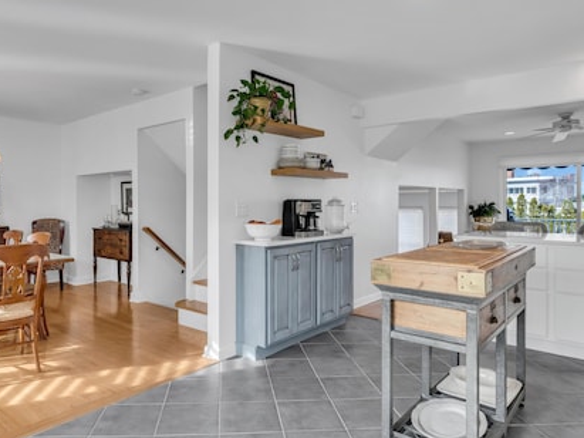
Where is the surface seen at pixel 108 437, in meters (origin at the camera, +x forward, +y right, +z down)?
(2.16, -0.96, 1.13)

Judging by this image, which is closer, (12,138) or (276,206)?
(276,206)

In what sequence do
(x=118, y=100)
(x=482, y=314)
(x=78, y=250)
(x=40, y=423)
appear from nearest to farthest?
(x=482, y=314) → (x=40, y=423) → (x=118, y=100) → (x=78, y=250)

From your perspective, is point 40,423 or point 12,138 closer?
point 40,423

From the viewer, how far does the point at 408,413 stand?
2289 millimetres

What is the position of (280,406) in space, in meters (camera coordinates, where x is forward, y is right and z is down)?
(2.61, -0.08, 1.12)

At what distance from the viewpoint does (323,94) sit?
4450 millimetres

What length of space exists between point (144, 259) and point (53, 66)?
239cm

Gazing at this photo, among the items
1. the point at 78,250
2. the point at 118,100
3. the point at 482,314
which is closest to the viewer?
the point at 482,314

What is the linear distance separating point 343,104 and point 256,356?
2892mm

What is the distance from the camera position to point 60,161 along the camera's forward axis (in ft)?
20.0

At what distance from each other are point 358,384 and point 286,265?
985mm

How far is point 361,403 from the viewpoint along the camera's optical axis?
8.81ft

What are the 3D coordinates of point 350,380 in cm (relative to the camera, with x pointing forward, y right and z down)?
(301, 38, 109)

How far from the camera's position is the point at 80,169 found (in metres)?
5.85

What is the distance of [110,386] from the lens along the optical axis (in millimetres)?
2762

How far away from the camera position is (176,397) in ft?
8.66

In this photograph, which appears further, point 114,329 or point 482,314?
point 114,329

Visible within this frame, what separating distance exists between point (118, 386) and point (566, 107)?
19.4 ft

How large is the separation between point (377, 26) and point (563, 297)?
2.53 meters

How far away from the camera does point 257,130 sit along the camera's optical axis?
3.34m

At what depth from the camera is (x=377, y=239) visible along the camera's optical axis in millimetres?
5486

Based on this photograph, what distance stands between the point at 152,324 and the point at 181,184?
2.02m
